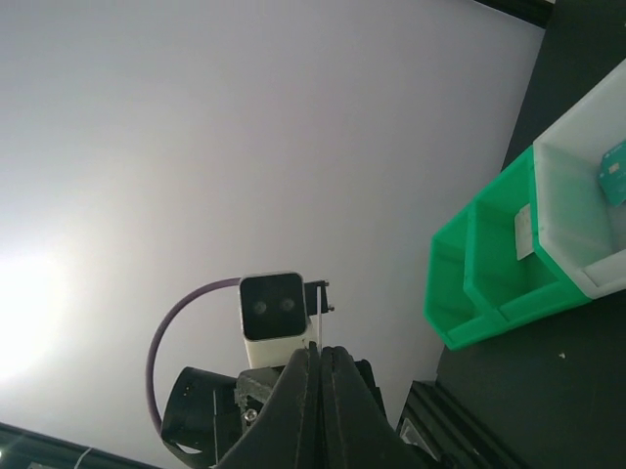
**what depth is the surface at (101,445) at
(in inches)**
26.5

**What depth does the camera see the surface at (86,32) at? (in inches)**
25.9

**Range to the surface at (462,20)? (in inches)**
27.7

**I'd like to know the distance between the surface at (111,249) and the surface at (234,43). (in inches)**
16.6

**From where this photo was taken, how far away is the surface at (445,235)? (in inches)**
24.0

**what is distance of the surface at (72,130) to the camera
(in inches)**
25.9

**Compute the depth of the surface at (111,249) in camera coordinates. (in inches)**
26.1

